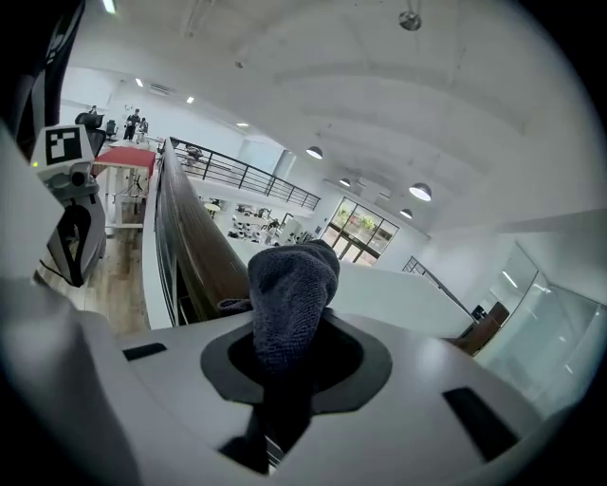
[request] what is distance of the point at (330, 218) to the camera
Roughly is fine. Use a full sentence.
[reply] The depth of the point at (330, 218) is 7.3 m.
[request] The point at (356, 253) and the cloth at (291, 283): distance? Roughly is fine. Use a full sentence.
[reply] The cloth at (291, 283) lies at a distance from the point at (356, 253) of about 7.3 m.
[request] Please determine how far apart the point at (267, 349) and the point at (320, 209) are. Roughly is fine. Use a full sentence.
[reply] Taking depth into account, the point at (267, 349) and the point at (320, 209) are 7.7 m apart.
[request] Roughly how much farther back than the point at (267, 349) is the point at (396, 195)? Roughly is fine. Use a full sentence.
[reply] With the point at (267, 349) set to zero depth, the point at (396, 195) sits at 4.9 m.
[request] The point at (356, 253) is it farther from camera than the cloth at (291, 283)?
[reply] yes
